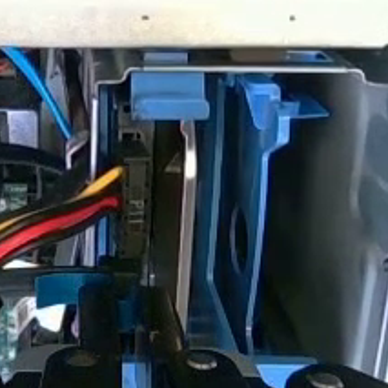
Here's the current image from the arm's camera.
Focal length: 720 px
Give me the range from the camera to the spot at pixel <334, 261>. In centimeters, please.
21.7 cm.
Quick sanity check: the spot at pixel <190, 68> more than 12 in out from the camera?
No.
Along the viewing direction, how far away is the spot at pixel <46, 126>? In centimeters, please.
21.2 cm.
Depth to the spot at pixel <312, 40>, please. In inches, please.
5.6 in.
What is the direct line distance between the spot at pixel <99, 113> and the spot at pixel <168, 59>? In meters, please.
0.019 m.
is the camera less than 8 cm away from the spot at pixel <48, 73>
No.
